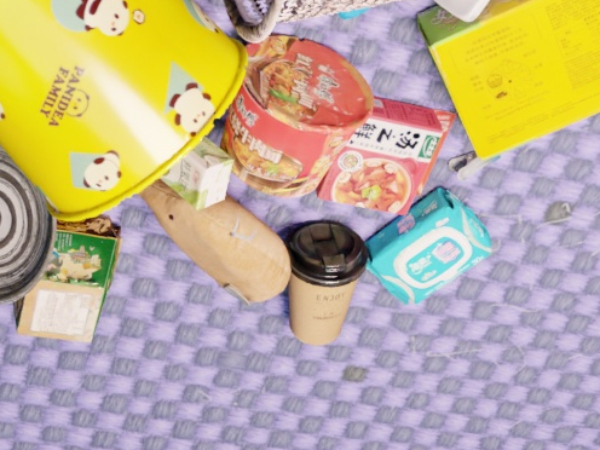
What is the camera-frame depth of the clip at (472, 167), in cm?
120.2
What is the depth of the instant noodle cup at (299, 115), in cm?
108.3
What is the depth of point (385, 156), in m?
1.144
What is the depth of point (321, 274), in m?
1.179
